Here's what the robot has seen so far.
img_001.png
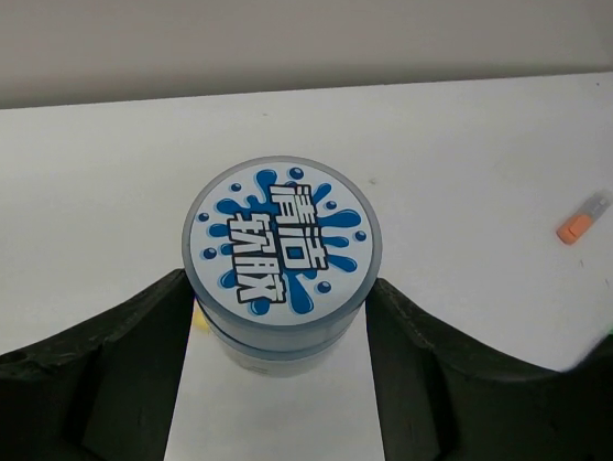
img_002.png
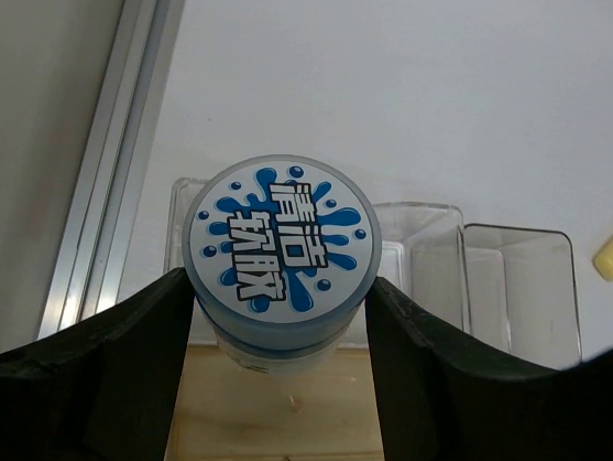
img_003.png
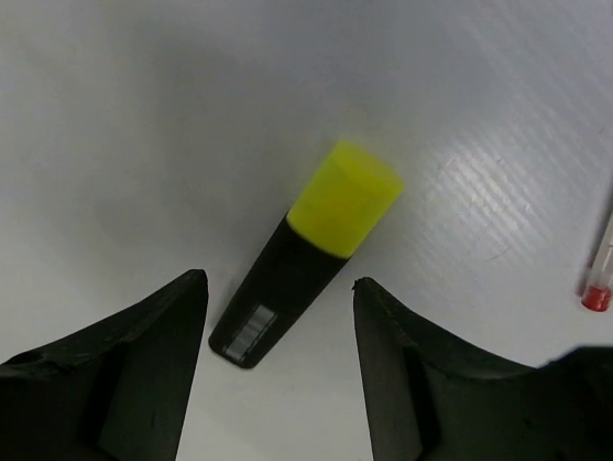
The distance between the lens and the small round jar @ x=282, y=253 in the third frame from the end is 13.3 cm.
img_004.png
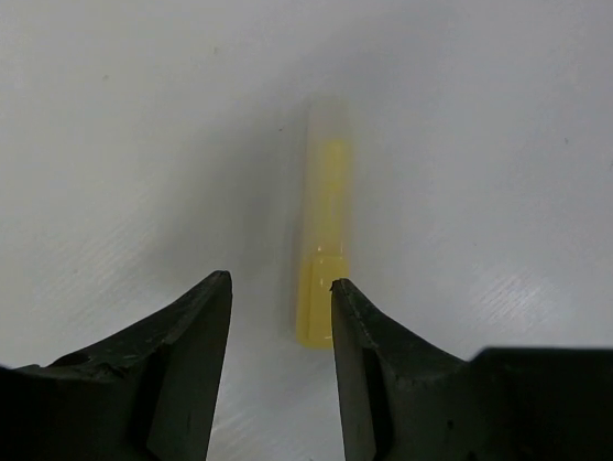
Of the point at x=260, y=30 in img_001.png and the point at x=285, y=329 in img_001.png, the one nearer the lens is the point at x=285, y=329 in img_001.png.
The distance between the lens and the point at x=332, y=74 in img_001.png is 55.2 cm.
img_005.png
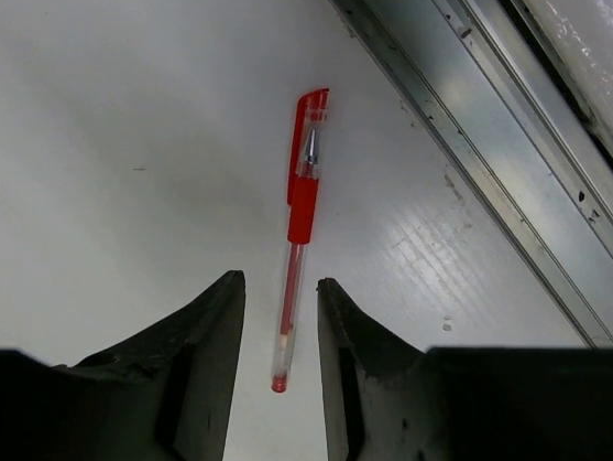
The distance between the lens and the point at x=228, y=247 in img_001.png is 13.1 cm.
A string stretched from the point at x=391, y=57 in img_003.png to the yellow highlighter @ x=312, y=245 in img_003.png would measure 6.5 cm.
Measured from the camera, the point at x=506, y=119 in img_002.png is 34.9 cm away.
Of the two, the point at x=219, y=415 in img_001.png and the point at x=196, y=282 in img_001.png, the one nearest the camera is the point at x=196, y=282 in img_001.png.
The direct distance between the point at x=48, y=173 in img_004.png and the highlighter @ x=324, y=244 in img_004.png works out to 13.5 cm.
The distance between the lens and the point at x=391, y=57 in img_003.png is 13.3 cm.
